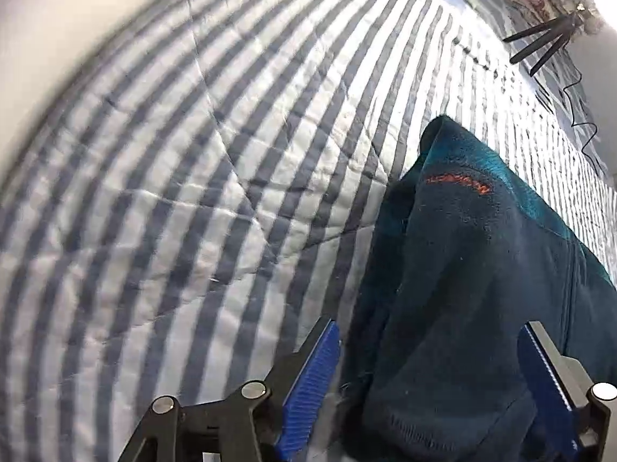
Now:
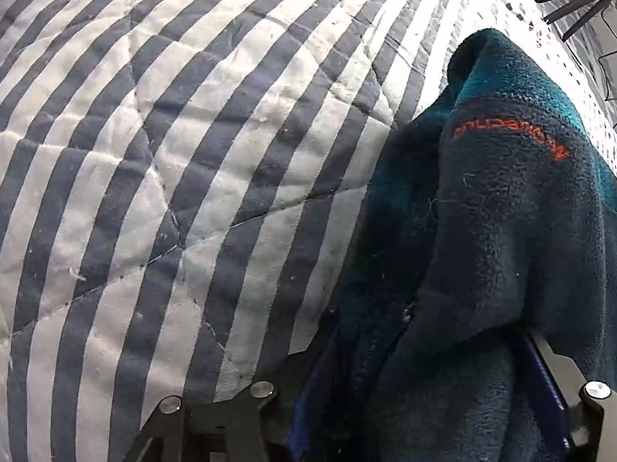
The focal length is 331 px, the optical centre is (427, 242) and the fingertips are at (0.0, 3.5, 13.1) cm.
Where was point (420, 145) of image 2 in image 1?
[407, 195]
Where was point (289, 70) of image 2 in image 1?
[324, 155]
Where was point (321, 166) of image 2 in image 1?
[348, 214]
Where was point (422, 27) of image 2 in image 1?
[403, 104]
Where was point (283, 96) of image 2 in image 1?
[323, 173]
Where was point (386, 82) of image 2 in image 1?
[381, 154]
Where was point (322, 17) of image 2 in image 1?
[337, 113]
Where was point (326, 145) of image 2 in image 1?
[349, 201]
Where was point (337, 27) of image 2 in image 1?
[348, 119]
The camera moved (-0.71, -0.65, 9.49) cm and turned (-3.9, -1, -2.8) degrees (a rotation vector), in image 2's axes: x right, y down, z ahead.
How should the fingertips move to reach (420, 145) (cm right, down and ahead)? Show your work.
Same point in image 1: (407, 195)
Lens distortion: too large to triangulate
Depth by eye ~ 12.8 cm
Right of the camera ~ -0.3 cm
Down from the camera ~ -3.9 cm
From the fingertips = (right, down, depth) - fingertips = (-0.3, -3.9, 12.8) - (0.0, 3.5, 13.1) = (-0.3, -7.4, -0.3) cm
Is that point where the fingertips would close? no
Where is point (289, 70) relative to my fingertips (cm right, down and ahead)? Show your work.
Same point in image 1: (324, 155)
Lens distortion: too large to triangulate
Depth by eye ~ 11.4 cm
Right of the camera ~ -5.6 cm
Down from the camera ~ -7.1 cm
From the fingertips = (right, down, depth) - fingertips = (-5.6, -7.1, 11.4) - (0.0, 3.5, 13.1) = (-5.6, -10.6, -1.7) cm
Is that point where the fingertips would close? no
